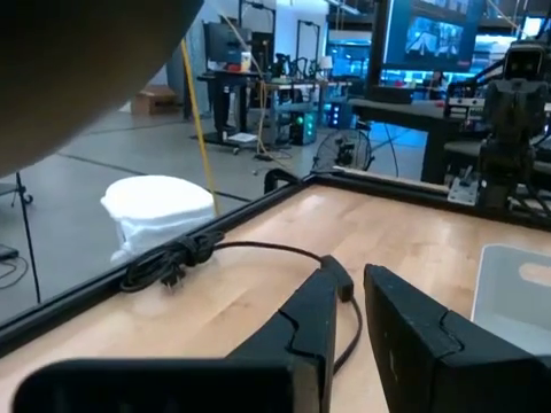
How far is point 268,52 from me, looking through this camera, in m? No need to be exact. Tell me briefly.
The distance from the camera to point 268,52 is 4.2 m.
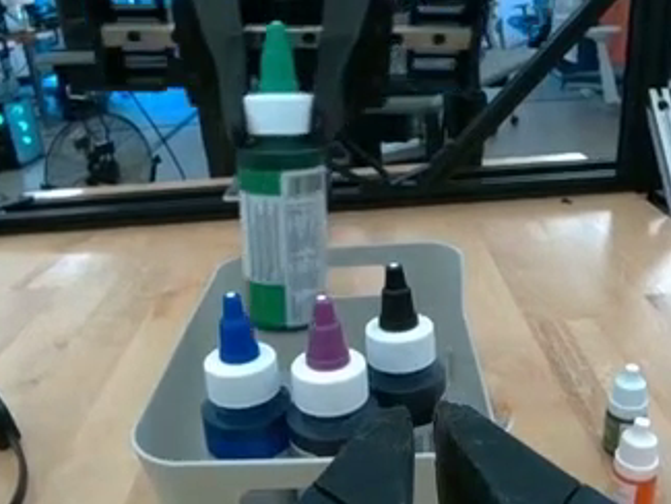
How far is point 655,410 from me, looking through this camera, in m? No need to be exact. Tell me briefly.
The distance from the camera to point 655,410 is 0.4 m.
